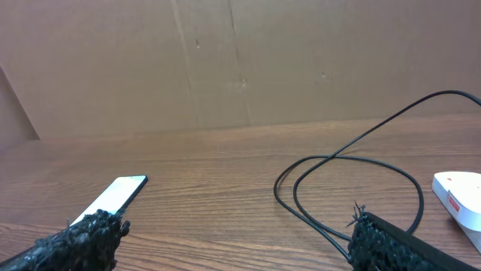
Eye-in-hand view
(1) Can you see if the white adapter is left of the fingertips? (yes/no)
Solution: No.
(2) Should you shift left or right to be lined up with the phone at <114, 199>?
Solution: Left.
(3) What is the remaining forward travel for the fingers to reach the phone at <114, 199>? Round it.
Solution: 11 inches.
